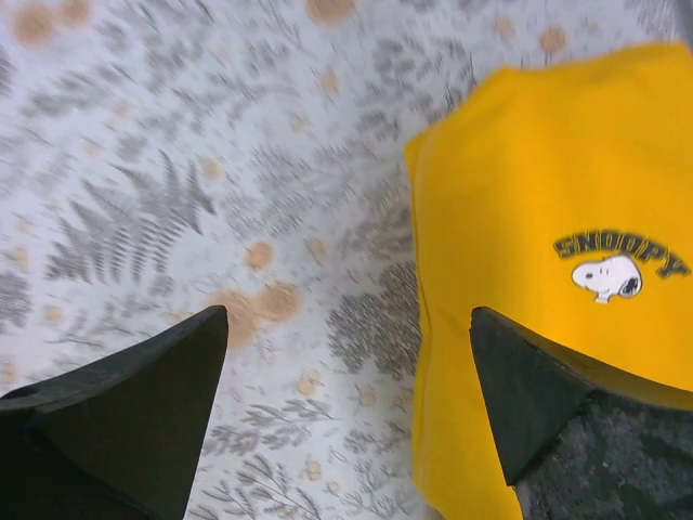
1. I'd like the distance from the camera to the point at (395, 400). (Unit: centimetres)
Depth: 31.3cm.
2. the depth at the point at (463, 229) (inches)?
About 9.4in.
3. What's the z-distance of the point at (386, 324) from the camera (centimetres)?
Approximately 31.7cm.
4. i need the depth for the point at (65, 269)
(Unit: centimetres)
Looks like 34.9cm.
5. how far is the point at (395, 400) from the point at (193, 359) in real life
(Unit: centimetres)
approx 22.3cm
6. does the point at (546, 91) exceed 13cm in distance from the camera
Yes
